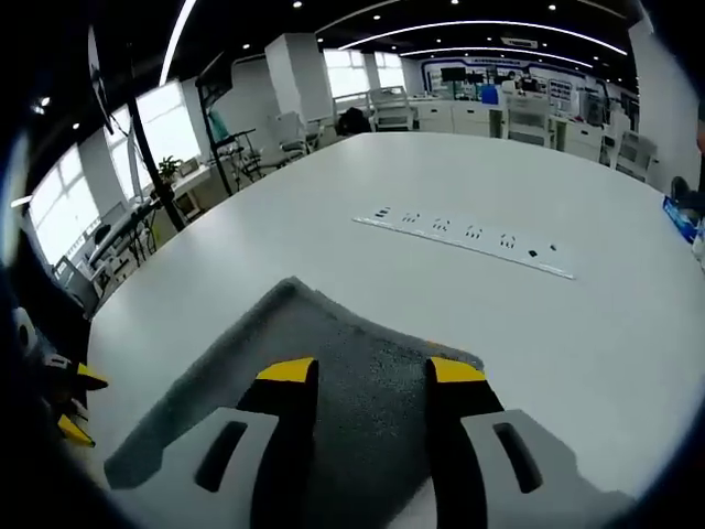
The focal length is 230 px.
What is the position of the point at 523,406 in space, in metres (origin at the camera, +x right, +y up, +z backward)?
(0.104, -0.098, -0.104)

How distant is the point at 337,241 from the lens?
0.284m

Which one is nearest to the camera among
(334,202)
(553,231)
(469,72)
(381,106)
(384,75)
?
(553,231)

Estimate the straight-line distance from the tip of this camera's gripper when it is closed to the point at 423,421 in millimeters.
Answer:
49

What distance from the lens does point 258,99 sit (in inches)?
138.21

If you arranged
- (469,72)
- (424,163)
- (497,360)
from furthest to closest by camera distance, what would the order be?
(469,72) → (424,163) → (497,360)

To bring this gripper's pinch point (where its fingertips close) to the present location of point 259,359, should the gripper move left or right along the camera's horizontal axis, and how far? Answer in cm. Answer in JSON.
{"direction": "left", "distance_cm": 9.4}

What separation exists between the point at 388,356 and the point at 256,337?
10.9 cm

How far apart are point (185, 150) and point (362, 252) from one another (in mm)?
4716

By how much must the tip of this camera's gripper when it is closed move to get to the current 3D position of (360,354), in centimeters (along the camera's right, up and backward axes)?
(-1.5, -1.1, -2.2)

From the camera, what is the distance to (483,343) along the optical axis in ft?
0.492

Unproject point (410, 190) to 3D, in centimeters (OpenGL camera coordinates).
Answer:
(7.3, 10.9, -36.4)

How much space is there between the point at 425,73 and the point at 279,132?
17.122ft

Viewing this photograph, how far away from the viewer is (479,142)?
56.7cm

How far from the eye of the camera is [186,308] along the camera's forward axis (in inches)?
9.29

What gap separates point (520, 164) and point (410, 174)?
0.867 ft

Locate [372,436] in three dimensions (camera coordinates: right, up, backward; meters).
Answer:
(0.004, -0.103, -0.105)

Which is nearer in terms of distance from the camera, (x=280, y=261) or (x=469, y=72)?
(x=280, y=261)

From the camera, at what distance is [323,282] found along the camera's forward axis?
232 mm

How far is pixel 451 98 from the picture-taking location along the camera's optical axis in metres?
4.358

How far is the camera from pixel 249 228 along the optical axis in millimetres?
371

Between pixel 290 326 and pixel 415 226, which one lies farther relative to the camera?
pixel 415 226

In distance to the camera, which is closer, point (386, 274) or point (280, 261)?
point (386, 274)

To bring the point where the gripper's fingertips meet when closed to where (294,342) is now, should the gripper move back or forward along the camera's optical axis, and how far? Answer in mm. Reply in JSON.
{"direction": "forward", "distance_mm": 38}

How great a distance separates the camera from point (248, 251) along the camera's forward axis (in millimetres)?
309

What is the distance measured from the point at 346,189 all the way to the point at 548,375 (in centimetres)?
40.3

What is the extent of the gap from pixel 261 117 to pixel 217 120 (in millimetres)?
3277
